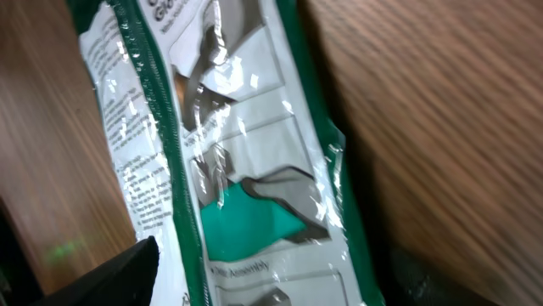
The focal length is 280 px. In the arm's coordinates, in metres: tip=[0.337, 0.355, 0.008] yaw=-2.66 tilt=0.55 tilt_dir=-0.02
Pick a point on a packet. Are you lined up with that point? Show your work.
Packet: pixel (225, 138)
Spot straight below the gripper: (268, 253)
Offset right in the picture ~ -0.017 m
Offset up in the picture ~ 0.038 m
Picture right, in the arm's axes = (cos(yaw), sin(yaw)) = (cos(-2.66), sin(-2.66)) = (-0.886, -0.463)
Picture up, in the arm's axes = (-sin(yaw), cos(yaw)) = (0.463, -0.886)
Move = offset right * picture right + offset up * picture up = -0.017 * (-0.886, -0.463) + 0.038 * (0.463, -0.886) = (0.033, -0.026) m
New position = tip + move = (0.337, 0.355) + (0.033, -0.026) = (0.370, 0.329) m
Distance to move = sqrt(0.033**2 + (-0.026)**2) = 0.042 m
Lined up (within 0.02 m)? 0.042 >= 0.02, so no
